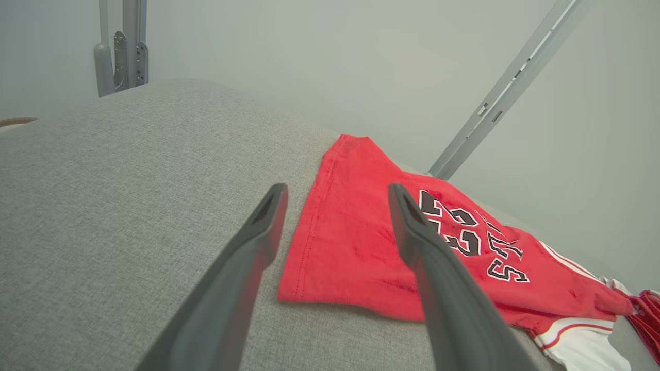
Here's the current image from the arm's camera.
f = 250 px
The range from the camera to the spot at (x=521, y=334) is 9.8 inches.
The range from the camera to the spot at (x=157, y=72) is 30.7 inches.
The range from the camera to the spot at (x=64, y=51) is 20.1 inches.
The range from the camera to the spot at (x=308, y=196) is 11.1 inches.
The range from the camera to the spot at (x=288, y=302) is 7.6 inches.
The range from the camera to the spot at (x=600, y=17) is 21.1 inches.
